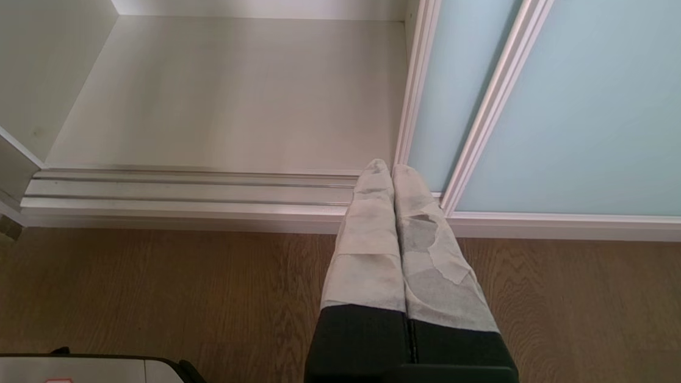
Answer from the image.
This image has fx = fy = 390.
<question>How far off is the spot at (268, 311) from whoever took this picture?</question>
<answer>Maybe 29.8 in.</answer>
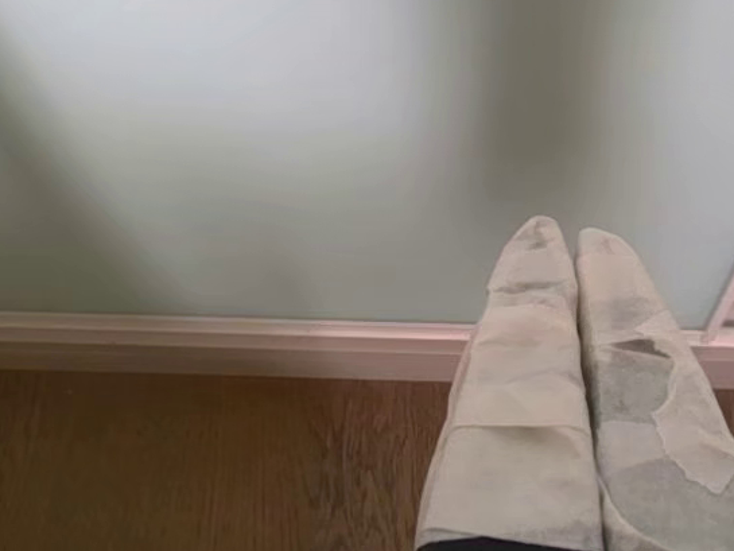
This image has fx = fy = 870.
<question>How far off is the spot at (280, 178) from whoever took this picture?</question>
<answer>Maybe 24.1 in.</answer>
